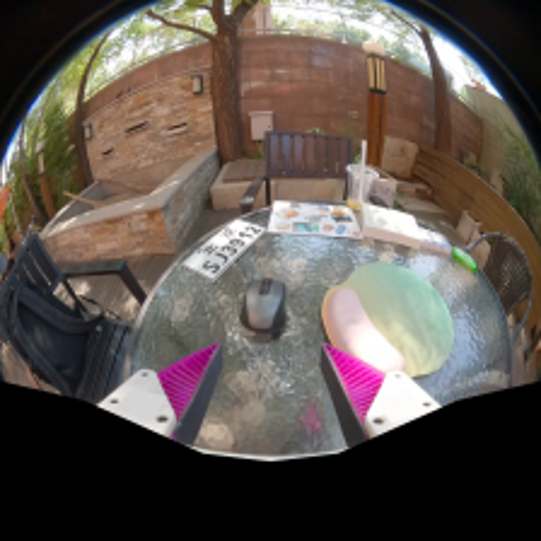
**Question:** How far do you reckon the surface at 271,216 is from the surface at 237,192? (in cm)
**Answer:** About 165.1 cm, straight-line.

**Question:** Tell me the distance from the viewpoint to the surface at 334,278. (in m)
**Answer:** It's about 0.343 m away.

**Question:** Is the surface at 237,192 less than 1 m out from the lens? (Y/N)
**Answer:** N

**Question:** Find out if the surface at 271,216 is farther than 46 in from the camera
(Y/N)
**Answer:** N

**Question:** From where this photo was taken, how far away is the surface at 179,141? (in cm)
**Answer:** The surface at 179,141 sits about 250.1 cm away.

